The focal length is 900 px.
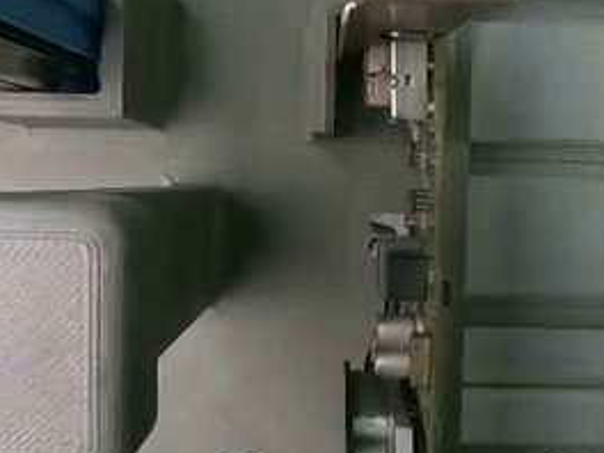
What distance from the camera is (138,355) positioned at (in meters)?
0.096

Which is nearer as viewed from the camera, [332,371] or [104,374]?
[104,374]

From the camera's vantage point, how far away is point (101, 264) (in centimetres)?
9.1

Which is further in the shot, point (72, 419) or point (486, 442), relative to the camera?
point (486, 442)

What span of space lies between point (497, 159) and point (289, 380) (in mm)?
79

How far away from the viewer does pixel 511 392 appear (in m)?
0.236

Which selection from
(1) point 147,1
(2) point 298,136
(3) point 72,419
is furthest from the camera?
(2) point 298,136

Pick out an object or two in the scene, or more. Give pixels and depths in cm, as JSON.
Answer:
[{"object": "gpu", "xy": [408, 346], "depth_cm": 15.8}]

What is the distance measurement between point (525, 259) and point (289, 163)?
66 mm

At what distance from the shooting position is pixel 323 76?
0.187 meters

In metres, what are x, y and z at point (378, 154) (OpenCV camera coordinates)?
(0.020, -0.018, 0.229)

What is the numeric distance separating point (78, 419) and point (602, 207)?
0.174m

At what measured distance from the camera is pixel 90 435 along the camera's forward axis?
0.091 meters

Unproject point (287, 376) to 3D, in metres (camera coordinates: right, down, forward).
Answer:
(-0.004, 0.039, 0.233)

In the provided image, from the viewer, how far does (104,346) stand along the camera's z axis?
91mm

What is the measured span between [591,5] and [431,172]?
0.338 ft

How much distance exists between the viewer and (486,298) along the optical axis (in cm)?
23.5

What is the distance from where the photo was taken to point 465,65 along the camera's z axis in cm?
22.5
